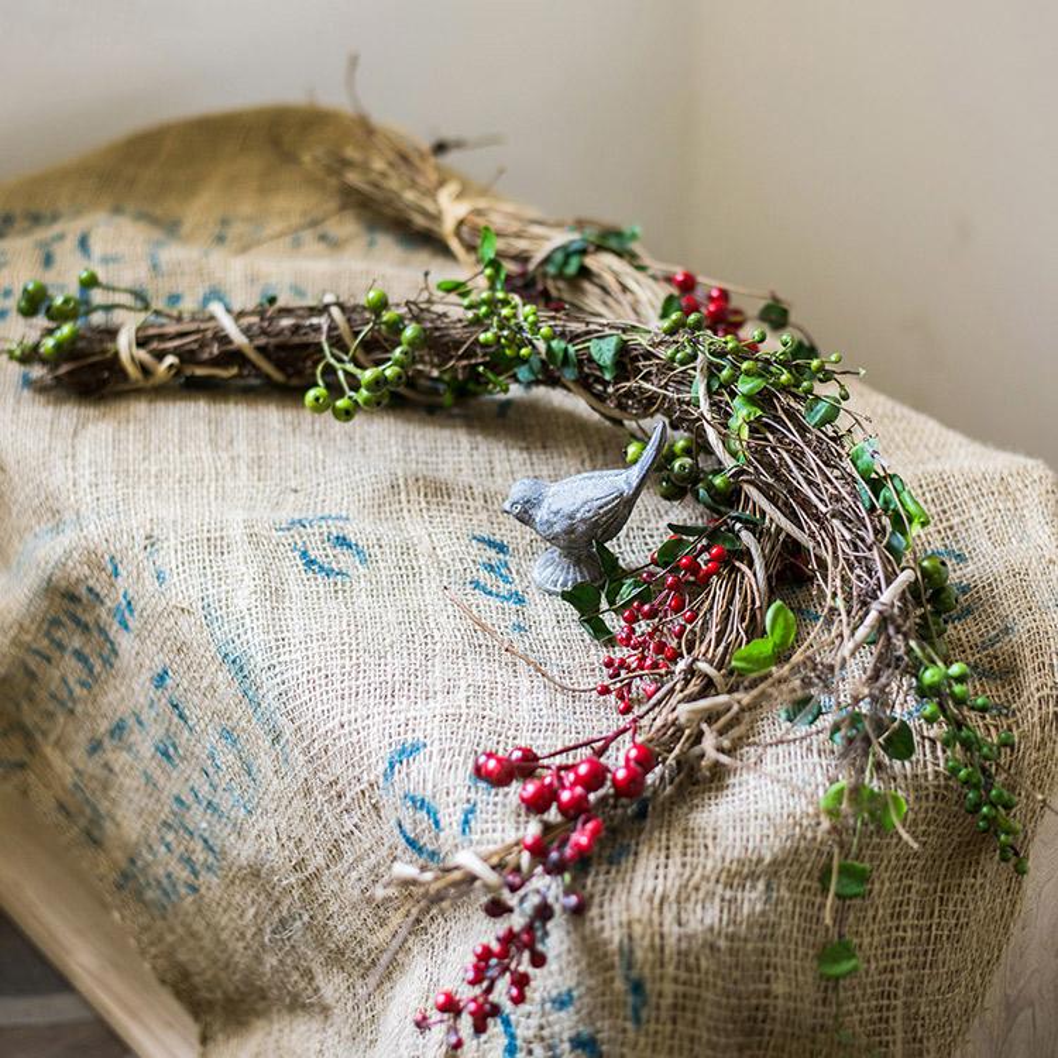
Give an estimate of the overall length of the green berry cluster @ column 959, row 715.
1. 12.8 cm
2. 20.9 cm
Answer: 1. 12.8 cm
Judging by the image, how wide do you think the gray bird figurine @ column 580, row 515 is?
1. 4.0 cm
2. 2.2 cm
Answer: 1. 4.0 cm
How far would I have to move to get from the gray bird figurine @ column 580, row 515 to the green berry cluster @ column 959, row 715 in a straight line?
1. 9.6 cm
2. 4.8 cm
3. 19.2 cm
Answer: 3. 19.2 cm
